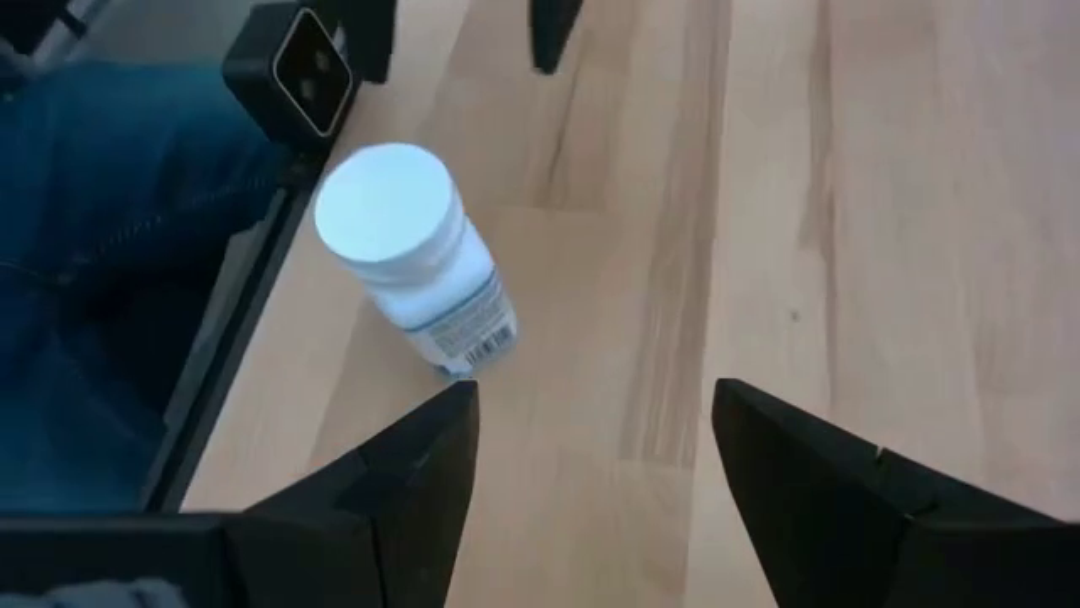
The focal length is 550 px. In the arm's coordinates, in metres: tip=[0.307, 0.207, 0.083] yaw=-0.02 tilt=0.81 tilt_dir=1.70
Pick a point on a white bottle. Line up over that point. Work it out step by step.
White bottle: at (395, 227)
Going straight down, the gripper lands at: (612, 472)
Error right in the picture: about -0.051 m
Error up in the picture: about 0.051 m
Picture right, in the arm's axes = (cos(yaw), sin(yaw)) = (cos(-0.02), sin(-0.02)) = (1.000, -0.020)
Picture up, in the arm's axes = (-sin(yaw), cos(yaw)) = (0.020, 1.000)
Move = error right * picture right + error up * picture up = -0.051 * (1.000, -0.020) + 0.051 * (0.020, 1.000) = (-0.050, 0.052) m
Target = tip + move = (0.307, 0.207) + (-0.050, 0.052) = (0.257, 0.259) m
Length of the move = sqrt((-0.050)^2 + 0.052^2) = 0.072 m
Lined up before the move (within 0.02 m)? 0.072 >= 0.02, so no
